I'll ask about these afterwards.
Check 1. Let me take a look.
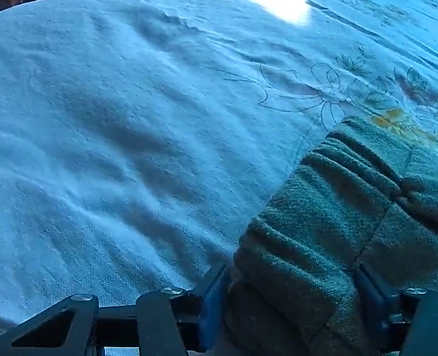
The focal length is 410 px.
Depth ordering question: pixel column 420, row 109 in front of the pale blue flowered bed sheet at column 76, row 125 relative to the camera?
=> no
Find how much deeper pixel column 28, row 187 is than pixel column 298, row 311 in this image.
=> around 2.5 inches
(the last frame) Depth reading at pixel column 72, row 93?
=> around 9.9 inches
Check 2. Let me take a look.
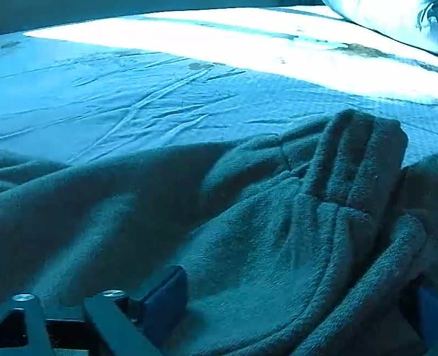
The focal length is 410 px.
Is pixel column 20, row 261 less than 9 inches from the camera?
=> yes
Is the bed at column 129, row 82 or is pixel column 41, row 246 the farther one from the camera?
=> the bed at column 129, row 82
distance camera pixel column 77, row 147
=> around 15.8 inches
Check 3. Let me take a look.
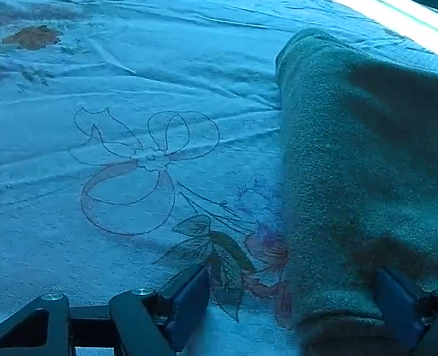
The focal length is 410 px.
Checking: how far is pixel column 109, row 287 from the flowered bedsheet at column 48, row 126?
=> around 5.1 inches
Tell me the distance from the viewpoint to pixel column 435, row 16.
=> around 38.4 inches
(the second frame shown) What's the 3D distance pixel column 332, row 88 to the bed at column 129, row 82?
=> around 11.1 inches
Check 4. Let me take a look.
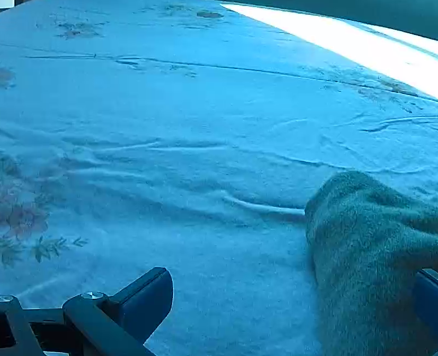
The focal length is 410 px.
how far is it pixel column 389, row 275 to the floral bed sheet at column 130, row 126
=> around 10.4 inches
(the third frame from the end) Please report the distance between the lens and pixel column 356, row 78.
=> around 22.7 inches
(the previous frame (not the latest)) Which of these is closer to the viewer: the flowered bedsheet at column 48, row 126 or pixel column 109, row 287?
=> pixel column 109, row 287
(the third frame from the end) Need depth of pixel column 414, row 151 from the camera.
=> around 14.8 inches
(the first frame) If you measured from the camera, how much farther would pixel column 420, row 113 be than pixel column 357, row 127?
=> around 4.6 inches
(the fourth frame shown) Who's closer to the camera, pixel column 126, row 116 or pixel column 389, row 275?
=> pixel column 389, row 275
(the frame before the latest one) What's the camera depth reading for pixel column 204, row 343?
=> around 5.4 inches
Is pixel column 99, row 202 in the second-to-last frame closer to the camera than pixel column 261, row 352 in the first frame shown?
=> no
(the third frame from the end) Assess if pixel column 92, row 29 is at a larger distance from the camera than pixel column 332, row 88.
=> yes
